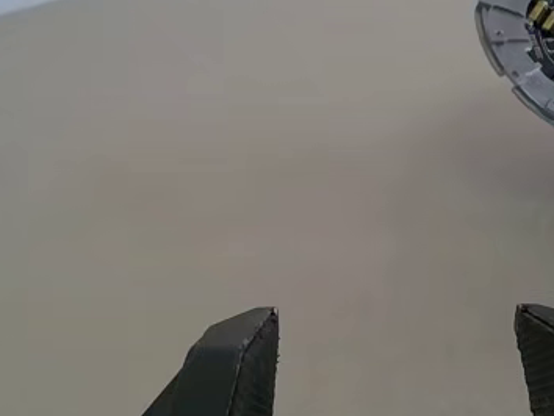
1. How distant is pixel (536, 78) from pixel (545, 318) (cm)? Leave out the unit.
14.3
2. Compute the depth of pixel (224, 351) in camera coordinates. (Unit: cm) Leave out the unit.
7.7
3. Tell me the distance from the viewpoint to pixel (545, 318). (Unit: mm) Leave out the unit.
87
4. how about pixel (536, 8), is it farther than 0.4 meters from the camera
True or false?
false
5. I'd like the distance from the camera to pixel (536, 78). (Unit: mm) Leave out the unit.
207
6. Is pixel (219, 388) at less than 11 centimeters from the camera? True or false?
true
